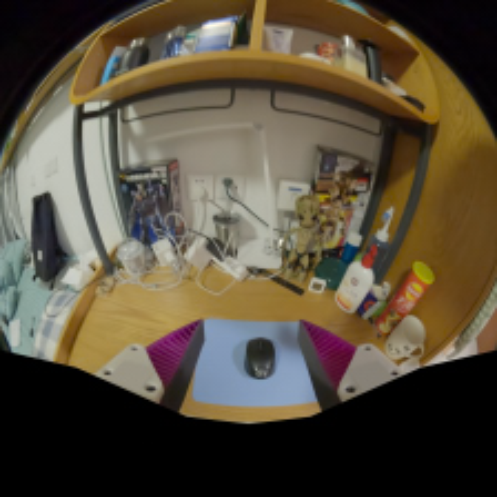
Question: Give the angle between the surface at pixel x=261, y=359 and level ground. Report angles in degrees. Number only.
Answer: 4

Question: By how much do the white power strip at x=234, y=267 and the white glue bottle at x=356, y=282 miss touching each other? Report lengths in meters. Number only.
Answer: 0.251

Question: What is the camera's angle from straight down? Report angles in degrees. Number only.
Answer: 53

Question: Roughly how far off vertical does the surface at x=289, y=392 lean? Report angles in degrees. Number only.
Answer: 90

